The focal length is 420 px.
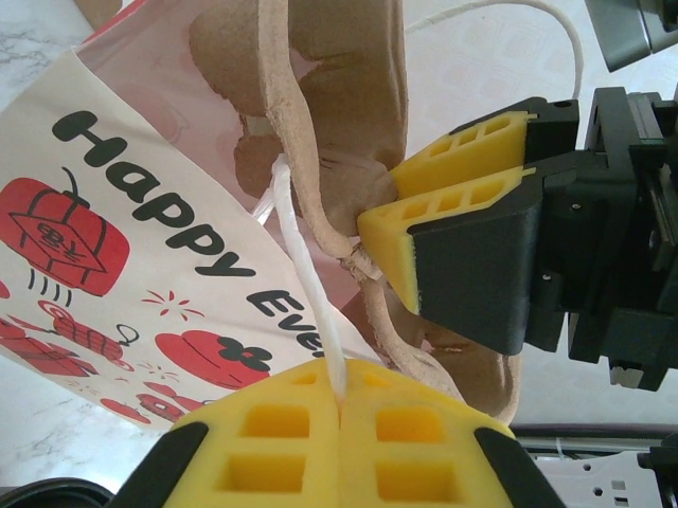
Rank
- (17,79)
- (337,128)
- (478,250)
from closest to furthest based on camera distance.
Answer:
1. (478,250)
2. (337,128)
3. (17,79)

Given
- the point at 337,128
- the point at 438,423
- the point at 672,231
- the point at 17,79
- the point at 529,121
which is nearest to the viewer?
the point at 438,423

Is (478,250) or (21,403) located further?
(21,403)

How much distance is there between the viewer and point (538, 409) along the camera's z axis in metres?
0.718

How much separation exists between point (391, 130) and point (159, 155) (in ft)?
0.352

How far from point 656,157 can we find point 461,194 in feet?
0.169

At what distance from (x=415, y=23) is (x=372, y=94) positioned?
1.316 ft

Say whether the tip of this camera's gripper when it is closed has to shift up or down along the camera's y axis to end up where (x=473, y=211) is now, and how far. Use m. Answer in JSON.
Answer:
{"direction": "up", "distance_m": 0.041}

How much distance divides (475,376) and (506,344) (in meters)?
0.075

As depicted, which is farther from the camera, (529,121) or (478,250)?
(529,121)

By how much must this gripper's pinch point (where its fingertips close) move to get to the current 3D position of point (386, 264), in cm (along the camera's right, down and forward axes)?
(1.6, -2.6, 4.8)

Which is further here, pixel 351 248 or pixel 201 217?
pixel 351 248

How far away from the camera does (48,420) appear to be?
0.287 m

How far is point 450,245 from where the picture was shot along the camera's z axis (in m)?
0.118

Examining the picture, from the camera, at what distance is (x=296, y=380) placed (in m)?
0.079

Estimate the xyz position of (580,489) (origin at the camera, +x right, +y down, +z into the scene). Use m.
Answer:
(0.177, 0.174, 0.300)

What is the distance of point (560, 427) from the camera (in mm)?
715

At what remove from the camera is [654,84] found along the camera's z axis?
0.440m

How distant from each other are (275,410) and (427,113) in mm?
541

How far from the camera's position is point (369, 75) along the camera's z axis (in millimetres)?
167

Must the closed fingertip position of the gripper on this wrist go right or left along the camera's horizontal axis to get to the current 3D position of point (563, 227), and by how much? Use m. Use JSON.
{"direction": "right", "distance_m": 0.058}

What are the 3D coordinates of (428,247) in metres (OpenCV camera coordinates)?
(0.027, -0.001, 0.121)

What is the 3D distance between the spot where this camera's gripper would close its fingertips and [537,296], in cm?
6.6

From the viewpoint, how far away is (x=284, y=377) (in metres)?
0.080

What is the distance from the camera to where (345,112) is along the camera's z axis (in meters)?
0.177

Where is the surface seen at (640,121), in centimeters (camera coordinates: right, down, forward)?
(9.2, -4.0, 12.5)

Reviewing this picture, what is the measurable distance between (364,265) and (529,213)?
6.6 cm
